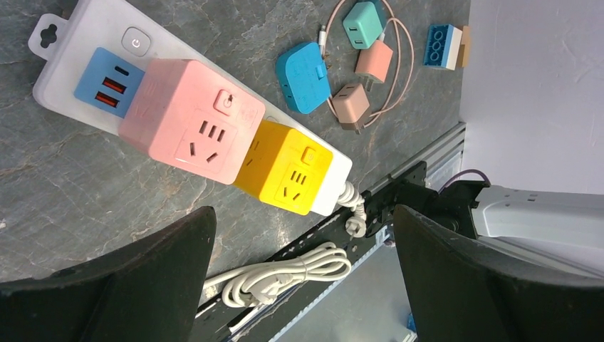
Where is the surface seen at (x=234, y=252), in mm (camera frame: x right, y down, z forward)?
(-78, 87, 333)

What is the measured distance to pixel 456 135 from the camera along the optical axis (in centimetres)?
70.3

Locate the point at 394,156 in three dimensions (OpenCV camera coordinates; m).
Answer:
(0.150, -0.027, 0.526)

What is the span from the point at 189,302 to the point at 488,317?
0.321 feet

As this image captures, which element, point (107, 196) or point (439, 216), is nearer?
point (107, 196)

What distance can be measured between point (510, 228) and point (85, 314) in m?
0.470

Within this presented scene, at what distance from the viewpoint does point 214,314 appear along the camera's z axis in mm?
335

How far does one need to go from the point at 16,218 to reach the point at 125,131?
94 millimetres

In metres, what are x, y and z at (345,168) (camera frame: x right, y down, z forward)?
(0.048, -0.004, 0.383)

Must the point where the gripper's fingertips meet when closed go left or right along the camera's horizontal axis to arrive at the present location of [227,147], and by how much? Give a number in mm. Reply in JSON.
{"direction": "left", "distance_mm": 48}

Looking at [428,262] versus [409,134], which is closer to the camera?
[428,262]

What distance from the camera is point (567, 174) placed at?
611 mm

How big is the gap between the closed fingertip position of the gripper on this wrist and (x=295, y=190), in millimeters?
95

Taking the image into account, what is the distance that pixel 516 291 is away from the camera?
0.199 ft

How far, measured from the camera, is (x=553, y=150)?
0.613 meters

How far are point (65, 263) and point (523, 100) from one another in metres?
0.757

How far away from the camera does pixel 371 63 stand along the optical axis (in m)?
0.376

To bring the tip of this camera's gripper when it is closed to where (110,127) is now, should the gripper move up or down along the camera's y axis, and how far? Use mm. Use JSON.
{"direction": "up", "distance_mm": 47}

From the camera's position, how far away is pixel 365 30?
351mm

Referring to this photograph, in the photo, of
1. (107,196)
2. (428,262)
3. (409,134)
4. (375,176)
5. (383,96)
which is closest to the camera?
(428,262)

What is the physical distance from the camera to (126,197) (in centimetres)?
24.2

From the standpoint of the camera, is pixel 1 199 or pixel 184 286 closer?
pixel 184 286

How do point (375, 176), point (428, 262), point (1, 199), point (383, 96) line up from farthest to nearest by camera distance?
point (375, 176) > point (383, 96) > point (1, 199) > point (428, 262)

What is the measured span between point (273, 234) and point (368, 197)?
0.629 feet

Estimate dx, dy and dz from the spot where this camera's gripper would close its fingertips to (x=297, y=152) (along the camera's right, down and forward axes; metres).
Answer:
(-0.005, -0.034, 0.084)

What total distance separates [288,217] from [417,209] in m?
0.233

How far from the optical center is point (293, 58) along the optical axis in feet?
0.991
